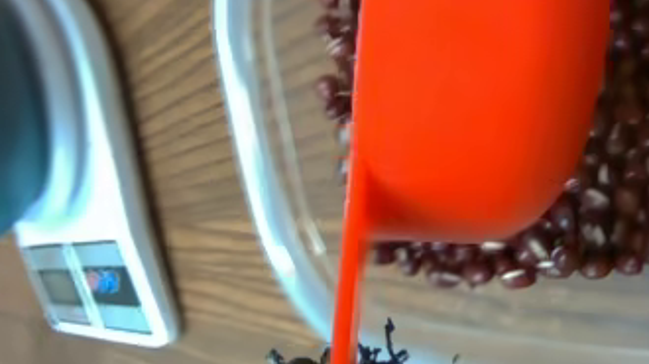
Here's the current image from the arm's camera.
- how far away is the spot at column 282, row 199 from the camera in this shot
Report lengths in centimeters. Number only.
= 15.7
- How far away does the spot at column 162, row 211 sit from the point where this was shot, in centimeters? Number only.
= 33.9
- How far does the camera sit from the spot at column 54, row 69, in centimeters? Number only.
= 31.6
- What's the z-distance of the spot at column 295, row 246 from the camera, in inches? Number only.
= 6.2
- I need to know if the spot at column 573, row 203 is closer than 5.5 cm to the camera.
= No
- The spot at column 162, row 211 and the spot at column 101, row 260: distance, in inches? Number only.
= 1.9
